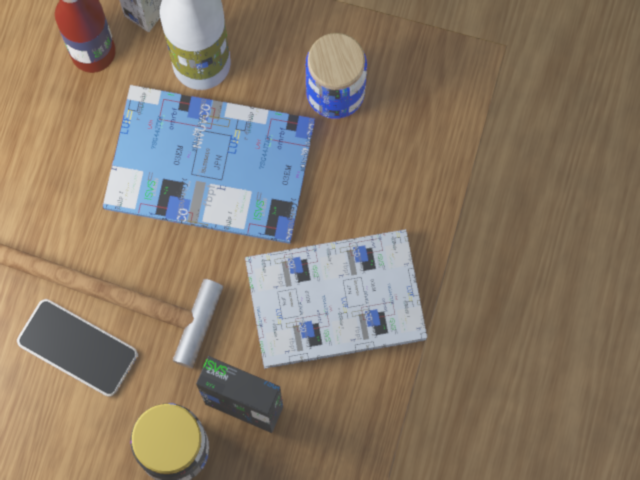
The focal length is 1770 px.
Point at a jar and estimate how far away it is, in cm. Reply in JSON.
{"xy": [170, 442], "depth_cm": 209.1}
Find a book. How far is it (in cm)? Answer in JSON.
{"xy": [335, 298], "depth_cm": 222.6}
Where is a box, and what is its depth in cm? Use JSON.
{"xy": [240, 394], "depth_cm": 204.1}
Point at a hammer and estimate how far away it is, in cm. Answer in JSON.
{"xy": [128, 298], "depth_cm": 221.7}
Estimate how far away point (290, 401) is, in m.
2.21
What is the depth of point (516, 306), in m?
3.10
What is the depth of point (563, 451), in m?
3.04
